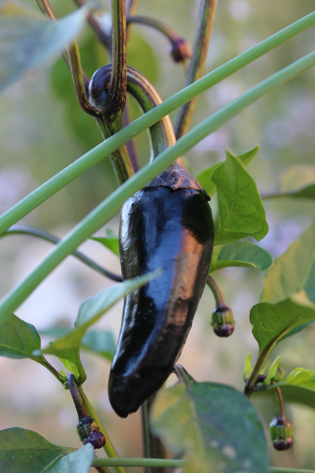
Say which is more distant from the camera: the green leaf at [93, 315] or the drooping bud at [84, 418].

The drooping bud.

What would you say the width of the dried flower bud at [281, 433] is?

7 millimeters.

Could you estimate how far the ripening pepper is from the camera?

122 millimeters.

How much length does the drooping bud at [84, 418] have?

19 millimeters.

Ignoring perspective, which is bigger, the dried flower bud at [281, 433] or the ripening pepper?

The ripening pepper.

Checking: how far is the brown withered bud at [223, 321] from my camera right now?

152 millimeters.

